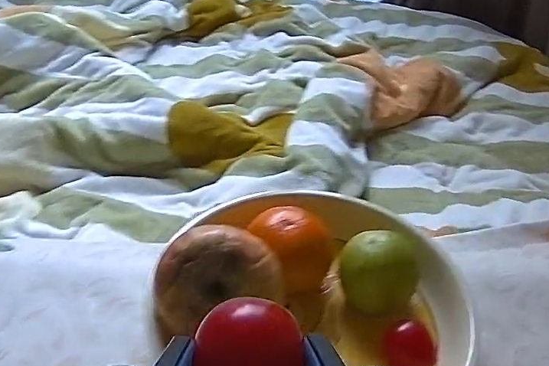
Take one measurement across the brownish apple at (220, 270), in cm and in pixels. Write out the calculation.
Actual size: about 6.6 cm
Edges: (153, 296), (271, 252)
Size in the image = sqrt((271 - 153)^2 + (296 - 252)^2) = 126 px
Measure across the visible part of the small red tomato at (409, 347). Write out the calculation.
Actual size: about 3.2 cm
Edges: (381, 347), (436, 347)
Size in the image = 436 - 381 = 55 px
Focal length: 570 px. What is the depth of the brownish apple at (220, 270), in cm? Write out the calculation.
Depth = focal length * actual size / size in the image = 570 * 6.6 / 126 = 29.9 cm
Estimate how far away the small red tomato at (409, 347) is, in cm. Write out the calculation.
Depth = focal length * actual size / size in the image = 570 * 3.2 / 55 = 33.2 cm
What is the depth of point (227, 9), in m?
1.113
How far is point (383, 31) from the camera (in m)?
1.121
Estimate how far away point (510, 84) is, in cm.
99.1
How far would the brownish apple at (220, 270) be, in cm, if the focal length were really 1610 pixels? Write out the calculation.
Depth = focal length * actual size / size in the image = 1610 * 6.6 / 126 = 84.3 cm
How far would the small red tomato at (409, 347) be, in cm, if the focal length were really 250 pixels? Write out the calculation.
Depth = focal length * actual size / size in the image = 250 * 3.2 / 55 = 14.5 cm
